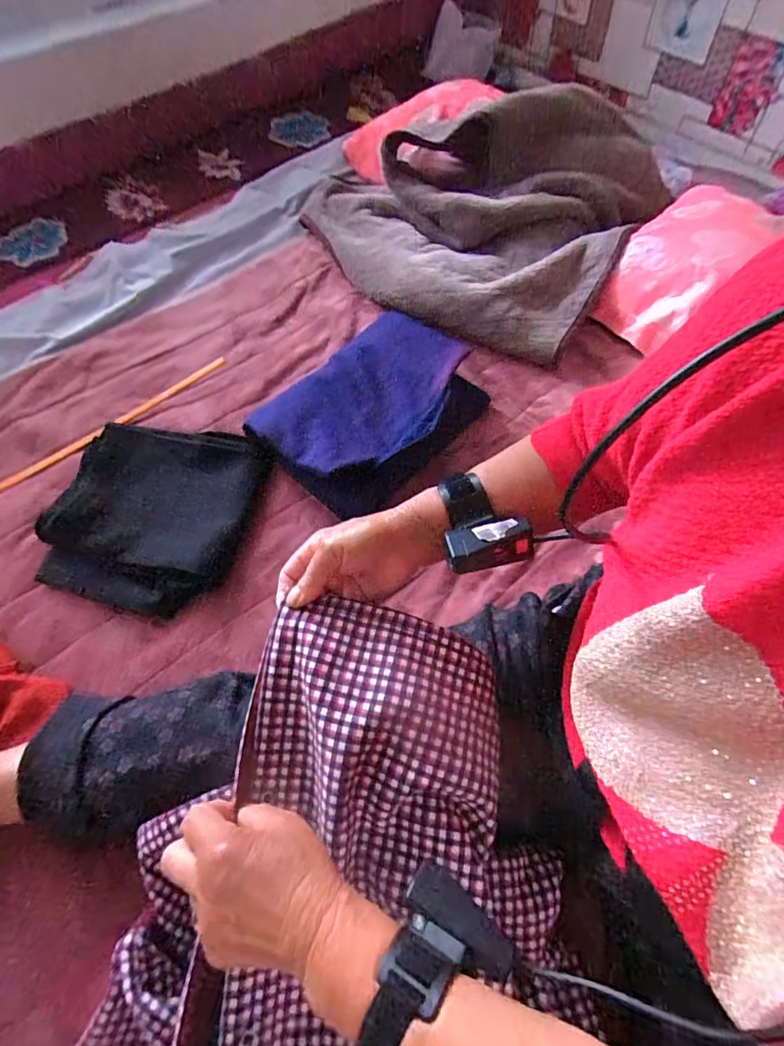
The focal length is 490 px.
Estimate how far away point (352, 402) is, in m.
0.734
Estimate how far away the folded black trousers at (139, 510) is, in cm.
66.7
